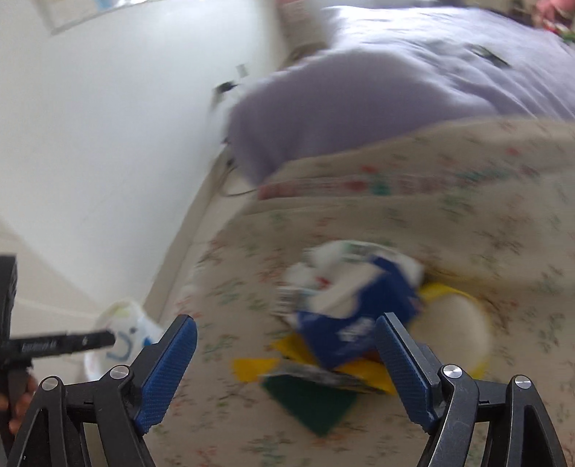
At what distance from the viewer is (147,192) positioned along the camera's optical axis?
2.490 feet

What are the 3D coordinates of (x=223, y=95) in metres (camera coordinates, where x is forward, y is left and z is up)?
(1.209, 0.356, 0.765)

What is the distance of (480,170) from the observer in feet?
0.635

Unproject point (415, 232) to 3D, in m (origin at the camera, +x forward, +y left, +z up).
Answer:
(0.243, -0.136, 0.002)

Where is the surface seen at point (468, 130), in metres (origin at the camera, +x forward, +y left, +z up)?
(0.188, -0.182, 0.105)

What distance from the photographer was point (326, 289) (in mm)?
230

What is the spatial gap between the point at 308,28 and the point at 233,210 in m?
2.520

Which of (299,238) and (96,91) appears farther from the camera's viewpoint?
(96,91)

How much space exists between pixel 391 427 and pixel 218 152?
4.005 ft

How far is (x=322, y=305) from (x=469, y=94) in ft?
0.978

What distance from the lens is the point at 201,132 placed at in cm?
104.3

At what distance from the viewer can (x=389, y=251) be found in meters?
0.224

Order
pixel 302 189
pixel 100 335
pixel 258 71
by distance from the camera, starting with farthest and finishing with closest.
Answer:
pixel 258 71
pixel 302 189
pixel 100 335

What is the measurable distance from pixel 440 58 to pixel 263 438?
62.2 centimetres

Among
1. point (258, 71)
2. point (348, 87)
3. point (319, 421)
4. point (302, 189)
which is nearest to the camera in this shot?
point (319, 421)

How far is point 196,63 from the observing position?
39.31 inches

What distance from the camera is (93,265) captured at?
1.773ft

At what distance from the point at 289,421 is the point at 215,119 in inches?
49.84

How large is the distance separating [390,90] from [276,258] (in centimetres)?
26.8

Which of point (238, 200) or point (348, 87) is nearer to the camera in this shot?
point (348, 87)

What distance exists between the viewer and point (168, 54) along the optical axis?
0.815 meters

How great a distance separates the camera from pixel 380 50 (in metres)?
0.207

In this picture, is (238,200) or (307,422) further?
(238,200)
